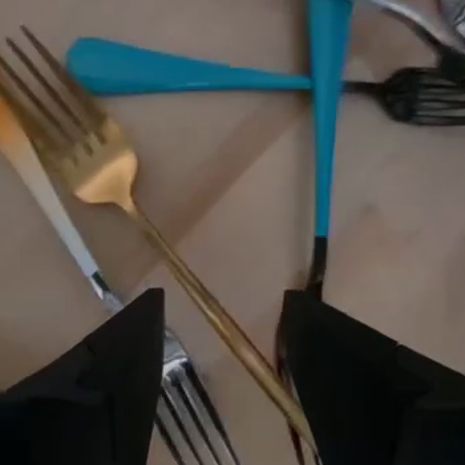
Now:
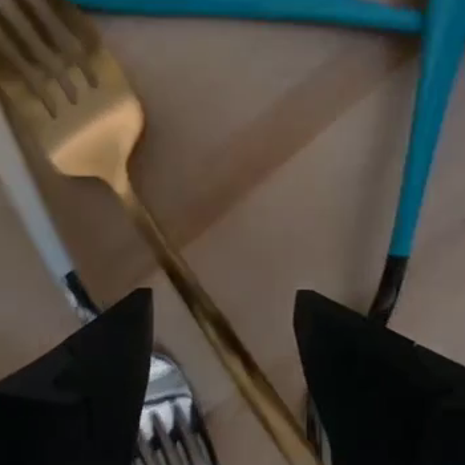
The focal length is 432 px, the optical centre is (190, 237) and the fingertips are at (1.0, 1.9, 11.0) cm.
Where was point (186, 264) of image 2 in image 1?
[180, 258]
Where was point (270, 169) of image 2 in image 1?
[226, 187]
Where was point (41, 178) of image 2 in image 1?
[71, 208]
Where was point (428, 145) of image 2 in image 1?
[328, 160]
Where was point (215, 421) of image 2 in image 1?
[210, 378]
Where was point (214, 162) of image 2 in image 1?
[188, 186]
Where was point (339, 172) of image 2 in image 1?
[273, 184]
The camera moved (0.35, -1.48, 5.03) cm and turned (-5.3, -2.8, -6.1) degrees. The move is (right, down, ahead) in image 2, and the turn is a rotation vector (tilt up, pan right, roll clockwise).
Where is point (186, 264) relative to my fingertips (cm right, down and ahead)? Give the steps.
Same point in image 1: (180, 258)
Lens distortion: small
Corrected for the turn = (180, 258) rotated by (5.3, 2.8, 6.1) degrees = (201, 218)
Disparity in y = 218 - 264 = -46 px
Pixels from centre = 218 - 237 = -19 px
Depth = (focal length · move down - pixels from centre · move ahead) / disparity = (432 · (-1.48) - (-19) · 5.03) / (-46) = (-639.36 - (-95.57)) / (-46) = -543.79 / (-46) = 11.8 cm
Right of the camera = (x - centre x) · depth / focal length = (186 - 190) · 11.8 / 432 = -0.1 cm
Down from the camera = (y - centre y) · depth / focal length = (264 - 237) · 11.8 / 432 = 0.7 cm
Offset = (right, down, depth) - fingertips = (-0.1, 0.7, 11.8) - (1.0, 1.9, 11.0) = (-1.1, -1.2, 0.8) cm
Between the fingers? maybe
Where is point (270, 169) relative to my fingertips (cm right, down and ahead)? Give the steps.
Same point in image 1: (226, 187)
Lens distortion: small
Corrected for the turn = (226, 187) rotated by (5.3, 2.8, 6.1) degrees = (255, 151)
Disparity in y = 151 - 169 = -18 px
Pixels from centre = 151 - 237 = -86 px
Depth = (focal length · move down - pixels from centre · move ahead) / disparity = (432 · (-1.48) - (-86) · 5.03) / (-18) = (-639.36 - (-432.58)) / (-18) = -206.78 / (-18) = 11.5 cm
Right of the camera = (x - centre x) · depth / focal length = (270 - 190) · 11.5 / 432 = 2.1 cm
Down from the camera = (y - centre y) · depth / focal length = (169 - 237) · 11.5 / 432 = -1.8 cm
Offset = (right, down, depth) - fingertips = (2.1, -1.8, 11.5) - (1.0, 1.9, 11.0) = (1.1, -3.7, 0.5) cm
Between the fingers? no
